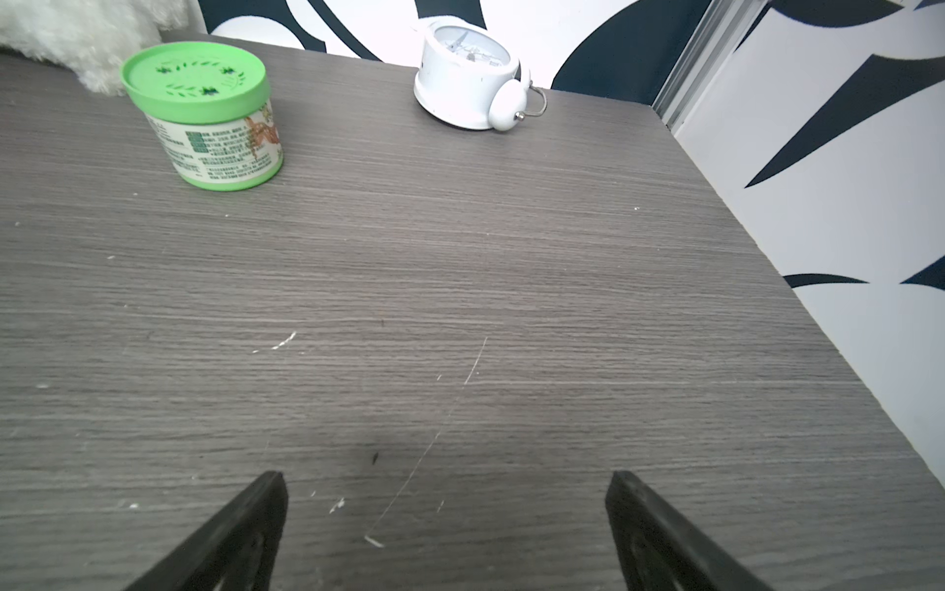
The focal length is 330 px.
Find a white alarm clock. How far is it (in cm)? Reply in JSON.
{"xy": [470, 84], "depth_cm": 27.7}
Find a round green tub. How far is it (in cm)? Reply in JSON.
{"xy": [202, 118], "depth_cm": 17.2}
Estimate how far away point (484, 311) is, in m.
0.19
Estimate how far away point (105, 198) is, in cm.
19.1
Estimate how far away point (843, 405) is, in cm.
19.6
